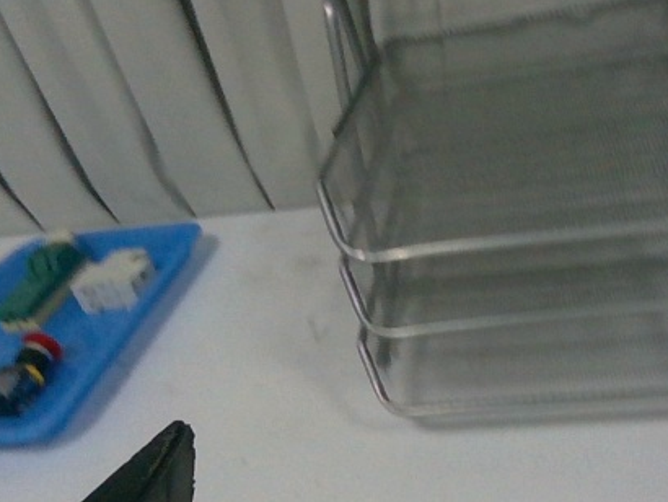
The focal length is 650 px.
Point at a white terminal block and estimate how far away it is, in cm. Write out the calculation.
Location: (106, 286)
Edges: (78, 301), (151, 265)
Size in pixels = sqrt((151 - 78)^2 + (301 - 265)^2) = 81 px
Real size: about 9.0 cm
Distance = focal length * real size / size in pixels = 650 * 9.0 / 81 = 72.2 cm
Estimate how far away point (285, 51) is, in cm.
66.2
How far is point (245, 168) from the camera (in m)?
0.769
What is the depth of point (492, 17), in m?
0.613
